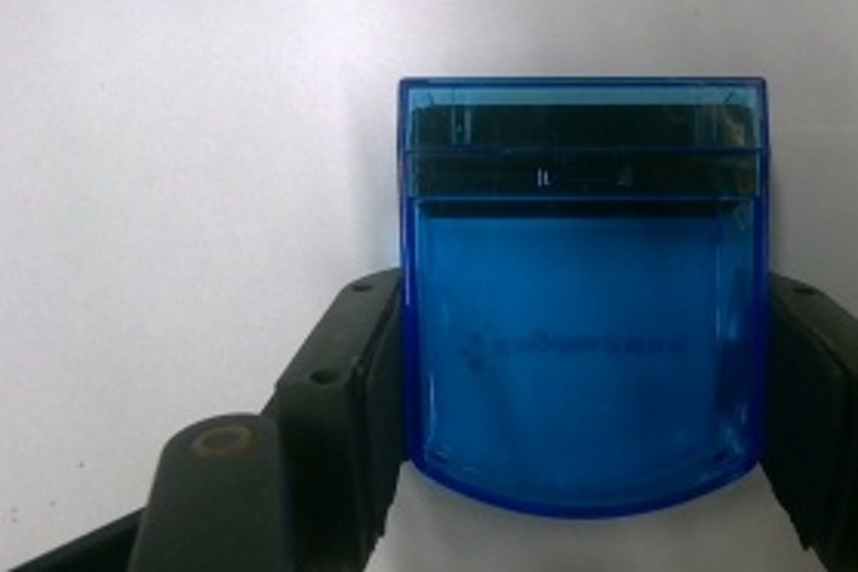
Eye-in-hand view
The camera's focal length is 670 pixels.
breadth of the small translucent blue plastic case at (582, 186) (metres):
0.046
